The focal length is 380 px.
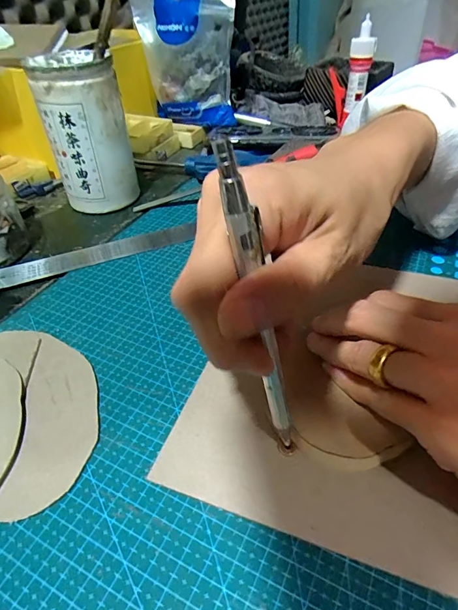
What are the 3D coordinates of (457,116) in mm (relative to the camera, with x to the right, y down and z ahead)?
(133, -109, 221)

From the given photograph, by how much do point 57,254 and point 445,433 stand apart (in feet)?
1.013

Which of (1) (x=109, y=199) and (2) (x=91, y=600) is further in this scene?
(1) (x=109, y=199)

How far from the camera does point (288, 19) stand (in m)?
1.294

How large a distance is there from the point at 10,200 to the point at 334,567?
33.8cm

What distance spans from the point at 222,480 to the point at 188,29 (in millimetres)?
506

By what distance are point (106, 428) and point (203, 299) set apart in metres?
0.121

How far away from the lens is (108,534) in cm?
16.4

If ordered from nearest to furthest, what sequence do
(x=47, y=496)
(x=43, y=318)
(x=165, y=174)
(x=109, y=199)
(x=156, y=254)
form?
(x=47, y=496) < (x=43, y=318) < (x=156, y=254) < (x=109, y=199) < (x=165, y=174)

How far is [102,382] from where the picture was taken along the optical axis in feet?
0.736

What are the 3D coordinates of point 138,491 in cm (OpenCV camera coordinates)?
(-4.2, 8.7, 17.7)

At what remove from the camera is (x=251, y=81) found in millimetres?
595

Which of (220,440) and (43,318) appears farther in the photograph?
(43,318)

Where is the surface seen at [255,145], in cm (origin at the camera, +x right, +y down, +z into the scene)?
(3.1, -18.8, 44.7)

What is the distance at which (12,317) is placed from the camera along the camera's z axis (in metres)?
0.271

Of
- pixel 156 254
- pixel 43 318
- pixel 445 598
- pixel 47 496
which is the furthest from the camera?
pixel 156 254

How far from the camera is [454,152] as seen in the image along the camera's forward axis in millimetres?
226

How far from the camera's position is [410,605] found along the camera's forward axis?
0.141m

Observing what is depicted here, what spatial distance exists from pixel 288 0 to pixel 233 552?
5.213 feet

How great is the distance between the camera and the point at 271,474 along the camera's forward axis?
0.179 metres

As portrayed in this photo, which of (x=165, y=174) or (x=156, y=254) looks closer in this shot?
(x=156, y=254)

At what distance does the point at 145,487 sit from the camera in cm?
17.8

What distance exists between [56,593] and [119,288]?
0.189 m
